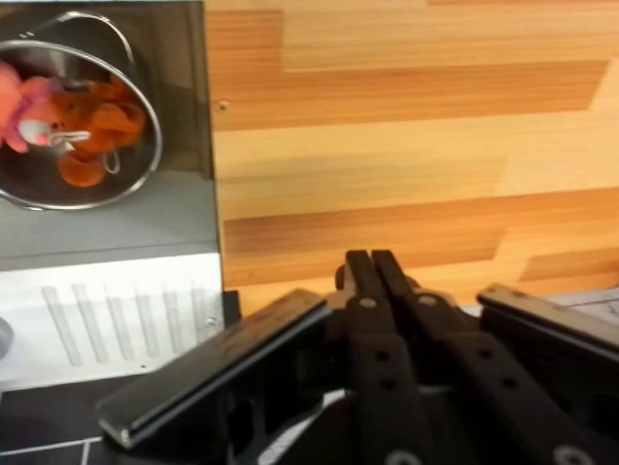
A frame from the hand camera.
please estimate depth for the spot at pixel 572,324
Give it in mm. A rough figure will do. 108 millimeters
Which one is less deep in the scene, the spot at pixel 561,156 or the spot at pixel 607,363? the spot at pixel 607,363
When you look at this picture and think about how far things are from the camera, which would you say is nearer, the spot at pixel 164,184 or the spot at pixel 591,61? the spot at pixel 591,61
Depth to the spot at pixel 235,257, please. Give it in mm. A rough figure will do. 305 millimeters
Not the pixel distance, the real one: how far is the spot at pixel 235,257 from the spot at pixel 607,363 in mm? A rough figure will do. 233 millimeters
I want to know how far the spot at pixel 42,332 is from the camera. Give it in mm. A rough figure will do. 313 millimeters
